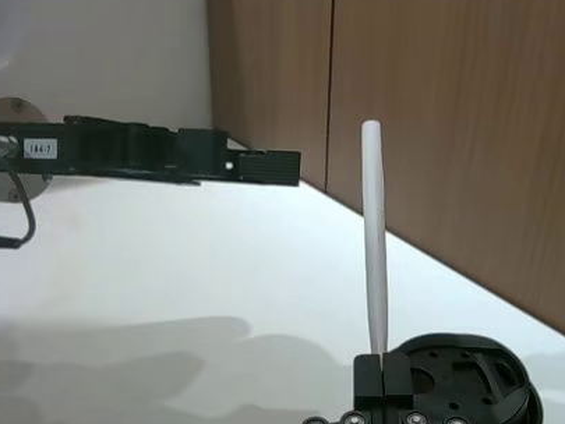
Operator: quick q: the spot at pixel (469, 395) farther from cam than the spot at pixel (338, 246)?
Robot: no
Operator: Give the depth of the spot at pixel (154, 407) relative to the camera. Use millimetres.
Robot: The spot at pixel (154, 407) sits 399 millimetres from the camera.
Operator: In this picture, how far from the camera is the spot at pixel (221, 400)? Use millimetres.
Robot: From the lens, the spot at pixel (221, 400) is about 404 millimetres away.
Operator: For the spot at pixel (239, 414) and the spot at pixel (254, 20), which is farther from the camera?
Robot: When the spot at pixel (239, 414) and the spot at pixel (254, 20) are compared by camera distance, the farther is the spot at pixel (254, 20).
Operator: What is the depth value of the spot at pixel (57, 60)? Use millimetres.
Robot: From the viewpoint of this photo, the spot at pixel (57, 60) is 882 millimetres away.
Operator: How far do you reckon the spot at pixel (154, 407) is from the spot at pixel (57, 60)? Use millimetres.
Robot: A straight line from the spot at pixel (154, 407) to the spot at pixel (57, 60) would be 654 millimetres long.
